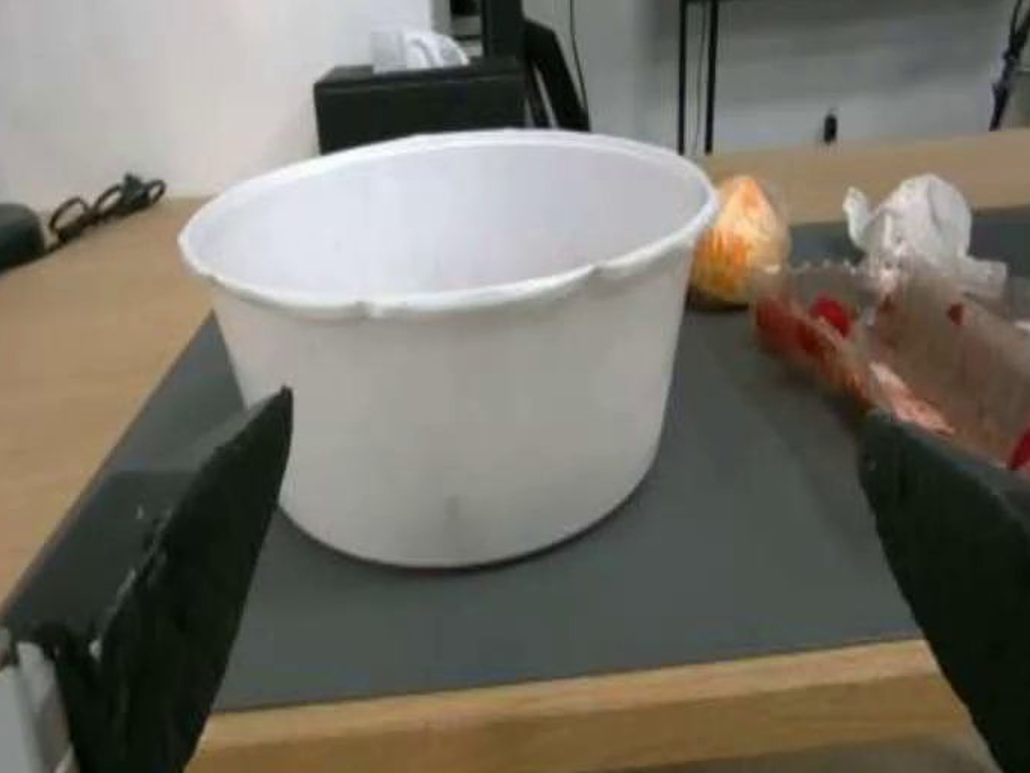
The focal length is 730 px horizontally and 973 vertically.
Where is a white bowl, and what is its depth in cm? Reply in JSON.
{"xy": [454, 345], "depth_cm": 24.6}
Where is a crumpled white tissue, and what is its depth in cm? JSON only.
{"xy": [917, 226], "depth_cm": 48.2}
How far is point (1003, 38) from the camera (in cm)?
294.7
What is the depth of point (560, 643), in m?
0.264
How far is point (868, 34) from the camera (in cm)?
291.6
